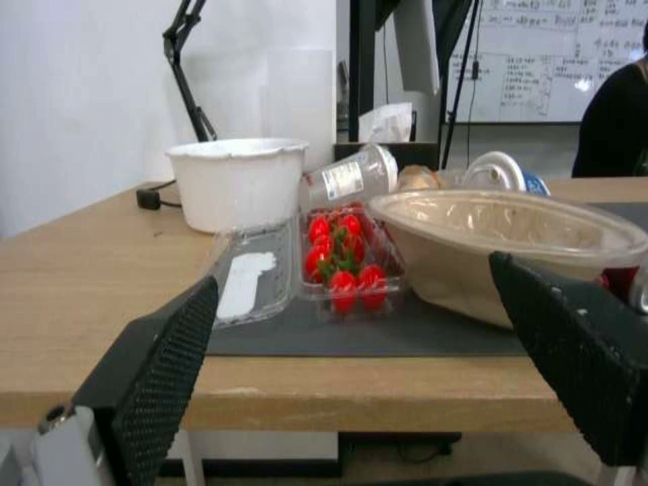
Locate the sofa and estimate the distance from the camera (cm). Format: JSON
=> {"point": null, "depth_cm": null}
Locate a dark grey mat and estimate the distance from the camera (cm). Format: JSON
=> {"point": [352, 331], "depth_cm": 26.3}
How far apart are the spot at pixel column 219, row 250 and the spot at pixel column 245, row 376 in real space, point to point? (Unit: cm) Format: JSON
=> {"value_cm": 21.9}
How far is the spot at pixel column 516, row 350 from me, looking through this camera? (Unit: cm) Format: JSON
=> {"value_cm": 23.9}
